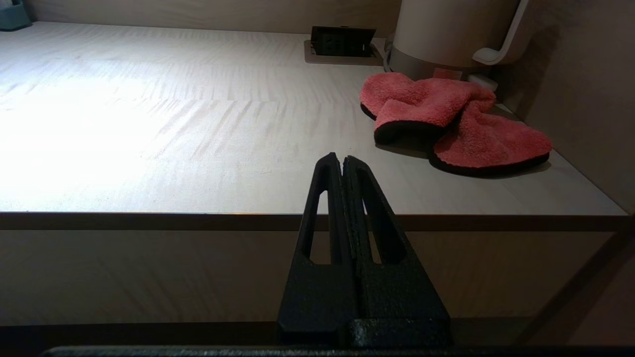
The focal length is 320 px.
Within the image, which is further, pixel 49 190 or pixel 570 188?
pixel 570 188

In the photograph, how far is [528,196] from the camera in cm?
28.3

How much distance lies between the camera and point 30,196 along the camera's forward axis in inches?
9.78

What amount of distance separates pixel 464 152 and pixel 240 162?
0.710 ft

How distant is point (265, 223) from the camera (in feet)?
0.829

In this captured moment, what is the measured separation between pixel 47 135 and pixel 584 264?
543 mm

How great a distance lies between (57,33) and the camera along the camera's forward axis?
0.569m

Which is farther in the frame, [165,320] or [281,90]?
[281,90]

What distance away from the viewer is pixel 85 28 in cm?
60.5

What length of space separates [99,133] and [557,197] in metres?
0.445

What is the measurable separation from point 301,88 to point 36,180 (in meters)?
0.303

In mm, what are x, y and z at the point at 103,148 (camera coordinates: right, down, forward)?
(-205, -29, 302)

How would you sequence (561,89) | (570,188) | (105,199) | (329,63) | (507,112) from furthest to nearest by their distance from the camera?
(329,63)
(507,112)
(561,89)
(570,188)
(105,199)

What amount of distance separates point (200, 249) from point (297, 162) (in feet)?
0.376

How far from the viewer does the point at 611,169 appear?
285mm

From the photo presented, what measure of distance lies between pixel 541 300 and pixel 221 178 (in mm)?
362

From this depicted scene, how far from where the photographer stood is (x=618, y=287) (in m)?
0.298

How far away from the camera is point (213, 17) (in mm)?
625

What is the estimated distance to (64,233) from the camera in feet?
0.814

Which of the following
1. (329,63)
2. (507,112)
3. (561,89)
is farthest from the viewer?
(329,63)

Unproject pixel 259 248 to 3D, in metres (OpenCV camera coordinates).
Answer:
(-0.050, 0.058, 0.269)

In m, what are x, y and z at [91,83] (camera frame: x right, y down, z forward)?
(-0.298, -0.126, 0.414)

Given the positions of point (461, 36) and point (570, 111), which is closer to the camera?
point (570, 111)
